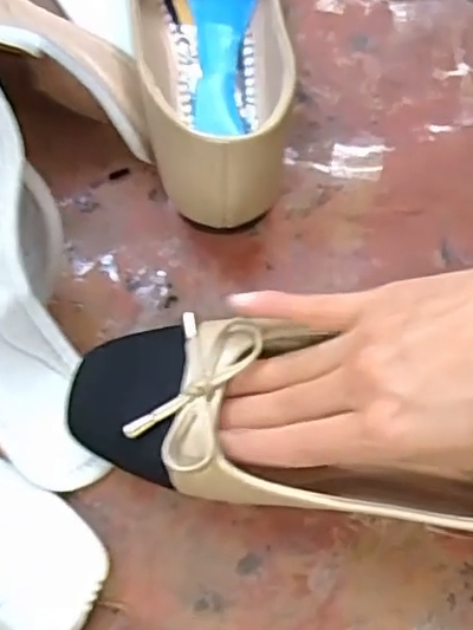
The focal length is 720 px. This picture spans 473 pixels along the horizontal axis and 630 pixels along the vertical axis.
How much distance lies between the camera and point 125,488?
0.335m

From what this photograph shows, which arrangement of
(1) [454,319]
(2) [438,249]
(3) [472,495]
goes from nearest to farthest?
(1) [454,319] < (3) [472,495] < (2) [438,249]

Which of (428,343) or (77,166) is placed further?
(77,166)

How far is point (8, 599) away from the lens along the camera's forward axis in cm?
31.7

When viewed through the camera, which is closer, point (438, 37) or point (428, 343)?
point (428, 343)

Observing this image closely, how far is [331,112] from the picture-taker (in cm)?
40.1

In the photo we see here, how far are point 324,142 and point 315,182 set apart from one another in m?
0.027

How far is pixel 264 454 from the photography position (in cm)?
30.5

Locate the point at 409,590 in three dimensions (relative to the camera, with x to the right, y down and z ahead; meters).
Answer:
(0.078, 0.124, 0.317)

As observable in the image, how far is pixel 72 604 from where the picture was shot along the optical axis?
307 millimetres

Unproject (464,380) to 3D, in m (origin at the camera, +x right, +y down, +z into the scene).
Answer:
(0.082, 0.023, 0.255)

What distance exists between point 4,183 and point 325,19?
0.738 feet

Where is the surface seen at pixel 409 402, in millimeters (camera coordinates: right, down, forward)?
(65, 33, 265)

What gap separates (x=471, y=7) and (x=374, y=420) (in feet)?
0.911

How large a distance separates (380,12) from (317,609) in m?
0.331

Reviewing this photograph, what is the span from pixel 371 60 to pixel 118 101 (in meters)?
0.151

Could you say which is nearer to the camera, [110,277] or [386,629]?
[386,629]

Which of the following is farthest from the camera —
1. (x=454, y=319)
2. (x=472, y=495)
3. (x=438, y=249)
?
(x=438, y=249)

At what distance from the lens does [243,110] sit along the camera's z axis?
389 mm

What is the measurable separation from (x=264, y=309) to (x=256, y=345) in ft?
0.060

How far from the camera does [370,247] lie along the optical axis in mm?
371

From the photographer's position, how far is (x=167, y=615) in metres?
0.316

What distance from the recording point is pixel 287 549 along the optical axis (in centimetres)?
32.6
